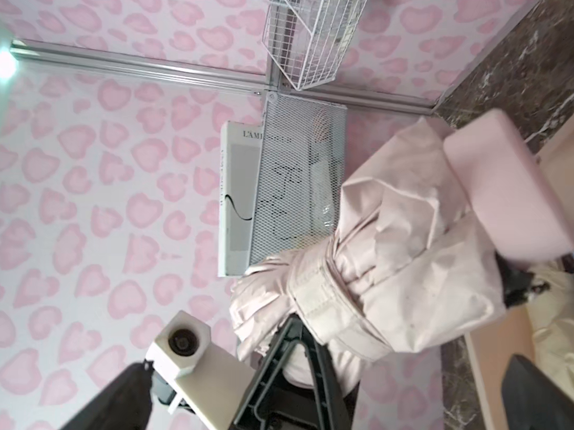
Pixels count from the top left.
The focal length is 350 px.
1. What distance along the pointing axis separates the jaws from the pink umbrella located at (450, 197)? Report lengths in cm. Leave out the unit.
3.6
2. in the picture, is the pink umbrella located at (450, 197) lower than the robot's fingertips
no
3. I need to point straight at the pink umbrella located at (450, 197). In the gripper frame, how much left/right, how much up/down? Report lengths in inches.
1.6 to the right, then 1.3 up
